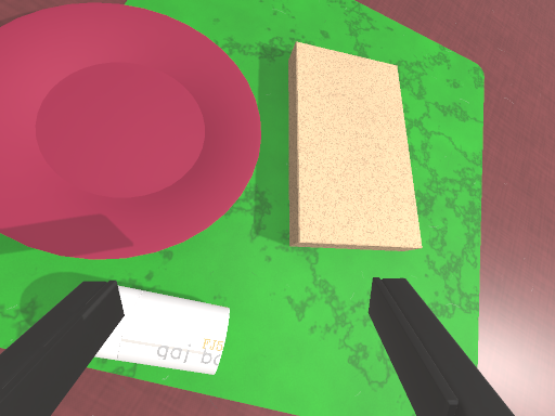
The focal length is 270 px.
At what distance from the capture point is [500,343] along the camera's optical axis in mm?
212

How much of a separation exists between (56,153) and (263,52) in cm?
16.8

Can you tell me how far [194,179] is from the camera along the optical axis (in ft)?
0.58

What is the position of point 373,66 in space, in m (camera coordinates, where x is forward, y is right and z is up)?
(0.226, 0.080, 0.118)

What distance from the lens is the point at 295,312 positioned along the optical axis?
17.7cm

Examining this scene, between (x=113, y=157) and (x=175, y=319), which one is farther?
(x=113, y=157)

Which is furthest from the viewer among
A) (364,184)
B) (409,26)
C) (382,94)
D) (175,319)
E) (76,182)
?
(409,26)

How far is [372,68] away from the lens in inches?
8.85

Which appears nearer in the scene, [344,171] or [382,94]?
[344,171]

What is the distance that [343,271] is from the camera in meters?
0.19

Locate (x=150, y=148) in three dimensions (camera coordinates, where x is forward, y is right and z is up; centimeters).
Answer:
(17.7, -8.3, 3.8)

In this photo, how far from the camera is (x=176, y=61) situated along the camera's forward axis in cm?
19.3

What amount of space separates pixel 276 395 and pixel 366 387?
60 millimetres

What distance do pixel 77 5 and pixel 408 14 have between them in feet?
0.99

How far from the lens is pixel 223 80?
195mm

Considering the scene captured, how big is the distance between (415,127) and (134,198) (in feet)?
0.79

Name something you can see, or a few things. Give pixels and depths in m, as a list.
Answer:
- box [348,154]: 0.196 m
- battery [168,332]: 0.127 m
- plate [118,131]: 0.175 m

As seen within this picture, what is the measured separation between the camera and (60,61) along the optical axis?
0.17m
